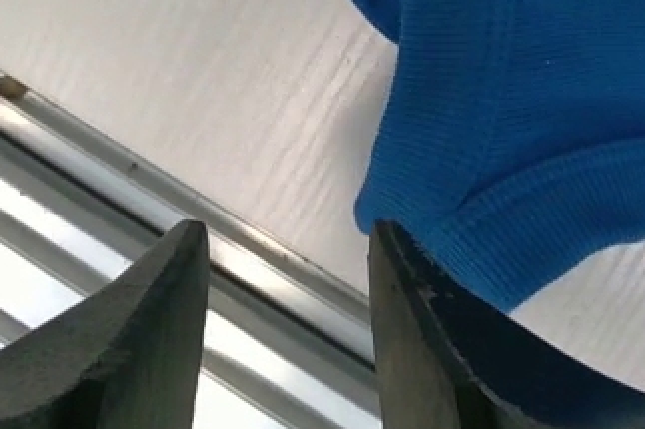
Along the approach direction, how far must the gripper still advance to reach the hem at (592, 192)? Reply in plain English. For the fingertips to be even with the hem at (592, 192), the arm must advance 2.5 centimeters.
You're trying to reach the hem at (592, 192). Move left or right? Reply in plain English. Aligning the TCP with the hem at (592, 192) requires a shift to the right.
